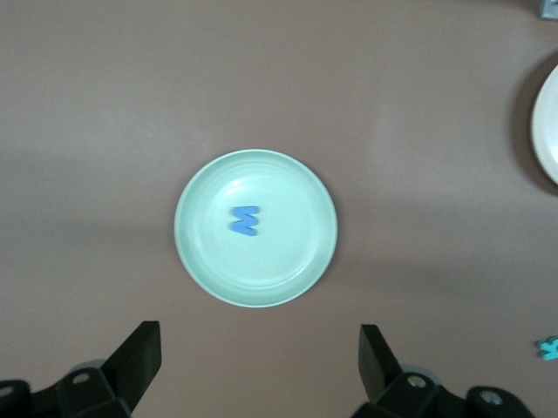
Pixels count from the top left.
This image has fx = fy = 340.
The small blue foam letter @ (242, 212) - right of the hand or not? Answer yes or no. no
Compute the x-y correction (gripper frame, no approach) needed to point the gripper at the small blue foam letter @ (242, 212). left: 4.0 centimeters / up: 3.8 centimeters
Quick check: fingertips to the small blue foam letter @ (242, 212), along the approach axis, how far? about 27.5 centimeters
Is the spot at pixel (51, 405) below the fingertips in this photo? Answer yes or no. yes
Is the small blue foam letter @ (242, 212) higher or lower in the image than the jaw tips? higher
